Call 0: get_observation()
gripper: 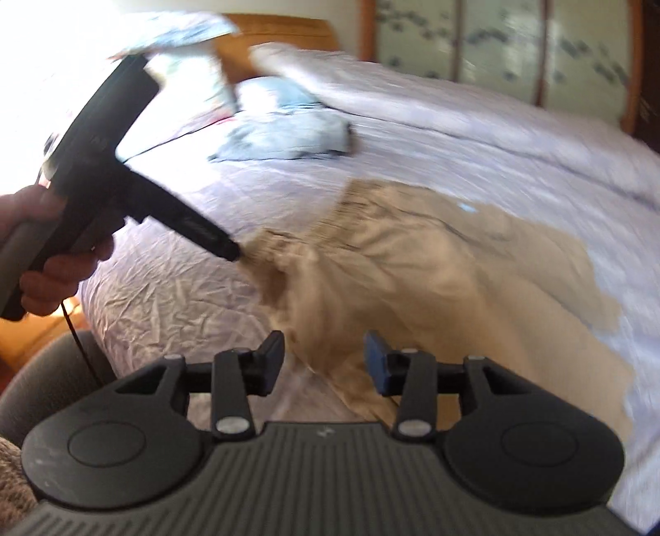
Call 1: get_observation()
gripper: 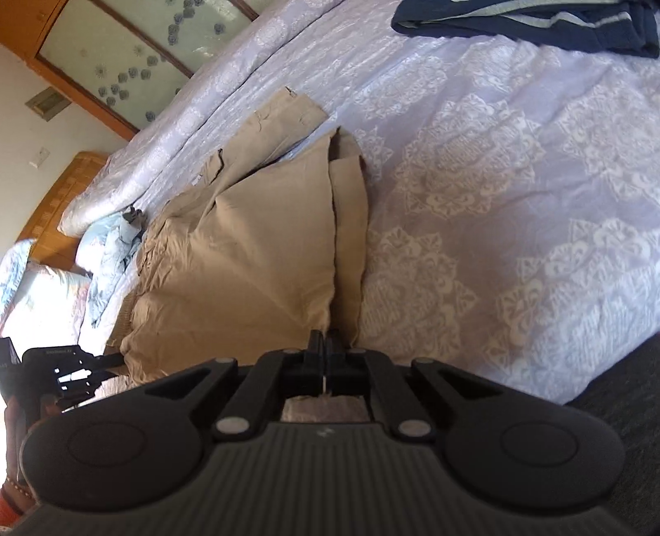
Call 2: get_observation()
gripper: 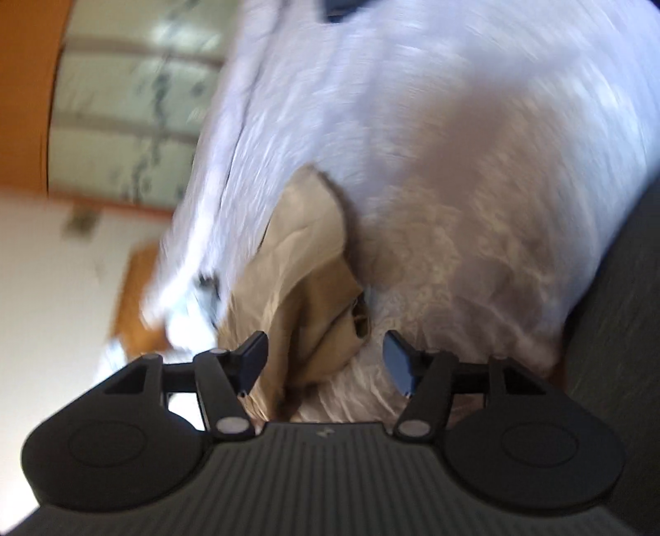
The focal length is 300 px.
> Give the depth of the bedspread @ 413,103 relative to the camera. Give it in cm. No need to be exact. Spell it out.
Eighteen centimetres
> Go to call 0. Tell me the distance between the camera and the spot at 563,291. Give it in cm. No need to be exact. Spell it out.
Twenty-eight centimetres
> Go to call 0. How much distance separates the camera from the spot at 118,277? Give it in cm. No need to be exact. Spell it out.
Thirty centimetres
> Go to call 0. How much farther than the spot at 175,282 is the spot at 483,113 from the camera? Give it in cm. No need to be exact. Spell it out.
Forty-seven centimetres
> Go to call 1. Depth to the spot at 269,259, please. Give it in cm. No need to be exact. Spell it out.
Twenty-one centimetres
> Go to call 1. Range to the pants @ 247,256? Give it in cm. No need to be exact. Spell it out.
Twenty-three centimetres
